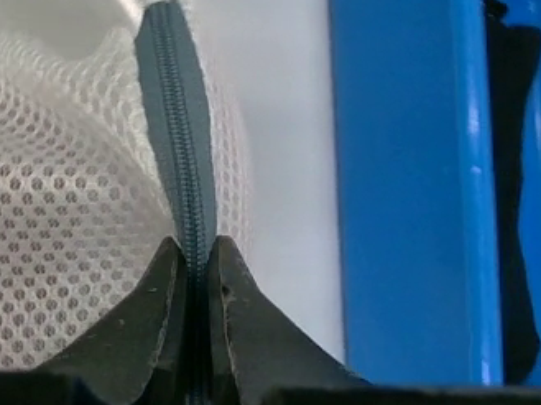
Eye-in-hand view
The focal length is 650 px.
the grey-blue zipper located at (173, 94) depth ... 136 millimetres.
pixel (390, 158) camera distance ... 381 millimetres.
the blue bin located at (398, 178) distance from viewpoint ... 376 millimetres.
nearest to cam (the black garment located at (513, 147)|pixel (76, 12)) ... Pixel (76, 12).
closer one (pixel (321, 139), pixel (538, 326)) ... Pixel (321, 139).
